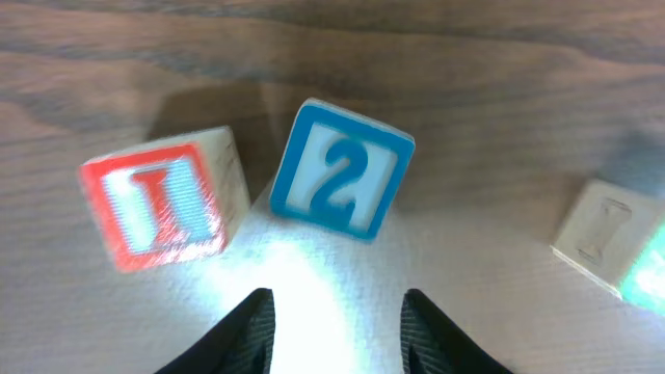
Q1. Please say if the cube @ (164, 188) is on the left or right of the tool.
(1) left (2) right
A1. 1

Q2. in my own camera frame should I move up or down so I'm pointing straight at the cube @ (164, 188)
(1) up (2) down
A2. 1

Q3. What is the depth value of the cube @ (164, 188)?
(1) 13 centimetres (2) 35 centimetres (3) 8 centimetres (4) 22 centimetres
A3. 3

